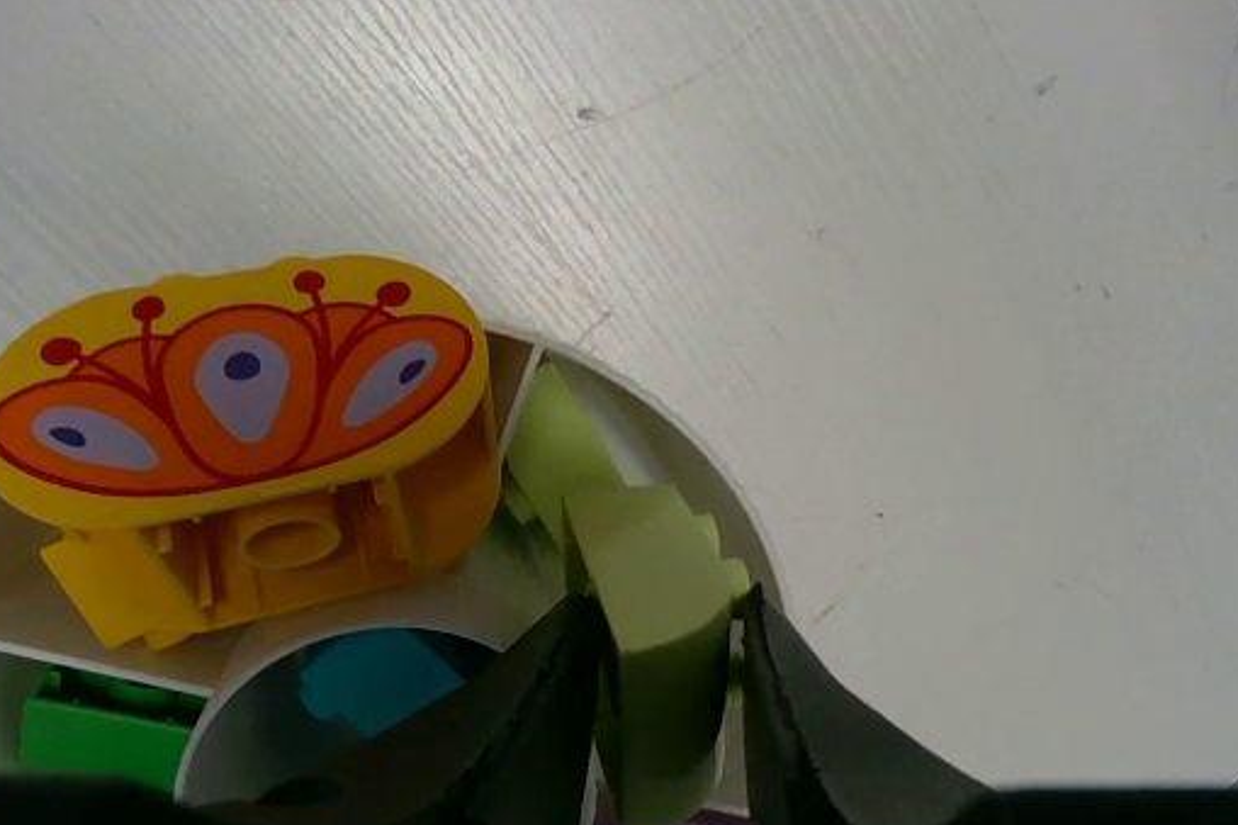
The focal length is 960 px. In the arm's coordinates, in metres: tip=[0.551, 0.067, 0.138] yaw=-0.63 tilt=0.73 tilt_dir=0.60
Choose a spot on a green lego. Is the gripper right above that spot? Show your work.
Green lego: at (105, 726)
Going straight down, the gripper lands at: (668, 617)
Error right in the image ≈ -0.094 m
Error up in the image ≈ -0.029 m
Image right, in the arm's axes = (cos(yaw), sin(yaw)) = (cos(-0.63), sin(-0.63)) = (0.808, -0.589)
Image up, in the arm's axes = (-sin(yaw), cos(yaw)) = (0.589, 0.808)
Move = error right × image right + error up × image up = -0.094 × (0.808, -0.589) + (-0.029) × (0.589, 0.808) = (-0.093, 0.032) m
Target = tip + move = (0.551, 0.067) + (-0.093, 0.032) = (0.458, 0.099) m
Length of the move = √((-0.093)² + 0.032²) = 0.098 m
Lined up (within 0.02 m)? 0.098 ≥ 0.02, so no
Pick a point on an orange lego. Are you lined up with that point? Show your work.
Orange lego: at (251, 446)
Going straight down, the gripper lands at: (668, 617)
Error right in the image ≈ -0.056 m
Error up in the image ≈ 0.030 m
Image right, in the arm's axes = (cos(yaw), sin(yaw)) = (cos(-0.63), sin(-0.63)) = (0.808, -0.589)
Image up, in the arm's axes = (-sin(yaw), cos(yaw)) = (0.589, 0.808)
Move = error right × image right + error up × image up = -0.056 × (0.808, -0.589) + 0.030 × (0.589, 0.808) = (-0.028, 0.057) m
Target = tip + move = (0.551, 0.067) + (-0.028, 0.057) = (0.523, 0.124) m
Length of the move = √((-0.028)² + 0.057²) = 0.064 m
Lined up (within 0.02 m)? 0.064 ≥ 0.02, so no
